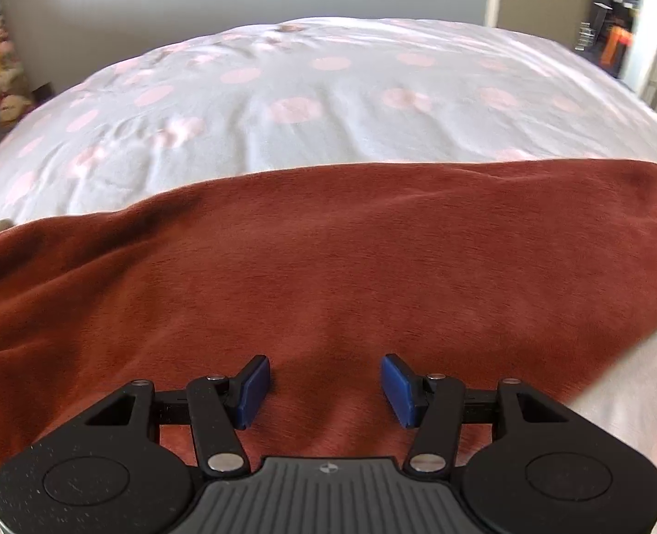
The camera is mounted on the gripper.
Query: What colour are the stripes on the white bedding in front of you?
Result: It has pink spots, not stripes.
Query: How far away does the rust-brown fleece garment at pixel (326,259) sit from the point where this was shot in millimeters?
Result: 224
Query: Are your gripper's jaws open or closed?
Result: Open
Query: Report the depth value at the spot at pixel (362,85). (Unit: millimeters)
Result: 448
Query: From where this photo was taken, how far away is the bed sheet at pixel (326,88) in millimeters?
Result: 443
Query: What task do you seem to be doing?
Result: I seem to be handling a piece of soft reddish-brown fabric on a bed, perhaps to fold or straighten it.
